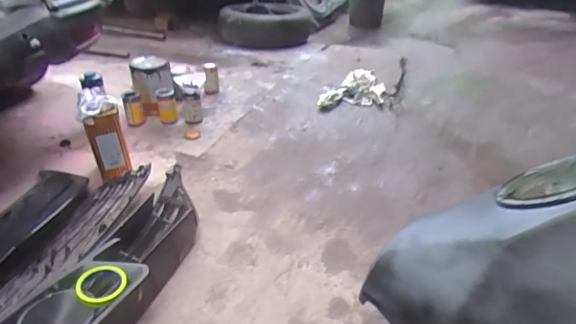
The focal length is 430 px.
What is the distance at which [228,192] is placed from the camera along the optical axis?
1.374 metres

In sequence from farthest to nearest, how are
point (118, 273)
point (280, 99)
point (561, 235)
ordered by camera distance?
point (280, 99)
point (118, 273)
point (561, 235)

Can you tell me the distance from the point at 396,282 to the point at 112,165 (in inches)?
39.83

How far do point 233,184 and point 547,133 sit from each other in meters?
1.287

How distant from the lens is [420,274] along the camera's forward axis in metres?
0.646

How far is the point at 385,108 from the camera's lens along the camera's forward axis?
6.098 feet

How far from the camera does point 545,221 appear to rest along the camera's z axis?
1.727ft

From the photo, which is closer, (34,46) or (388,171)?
(34,46)

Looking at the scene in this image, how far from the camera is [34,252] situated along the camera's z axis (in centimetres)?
107.1

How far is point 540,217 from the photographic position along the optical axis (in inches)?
21.16

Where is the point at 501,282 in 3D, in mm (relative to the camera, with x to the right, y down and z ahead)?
(264, 150, 535)

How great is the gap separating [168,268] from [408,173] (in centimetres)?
86.0

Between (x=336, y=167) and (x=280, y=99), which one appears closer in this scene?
(x=336, y=167)

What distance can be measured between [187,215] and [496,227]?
81.3cm

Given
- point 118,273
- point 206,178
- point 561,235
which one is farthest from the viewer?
point 206,178

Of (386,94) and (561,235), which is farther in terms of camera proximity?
(386,94)

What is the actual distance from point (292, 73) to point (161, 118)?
73.7 cm

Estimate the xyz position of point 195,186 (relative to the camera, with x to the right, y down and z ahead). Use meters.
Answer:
(-0.299, 0.078, 1.401)

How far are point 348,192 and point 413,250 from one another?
708 mm

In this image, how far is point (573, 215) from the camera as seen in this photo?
19.85 inches

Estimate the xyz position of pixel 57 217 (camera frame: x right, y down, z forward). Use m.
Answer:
(-0.629, 0.151, 1.180)

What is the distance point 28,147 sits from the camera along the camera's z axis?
1654 mm

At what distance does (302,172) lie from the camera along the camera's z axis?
1.522 m
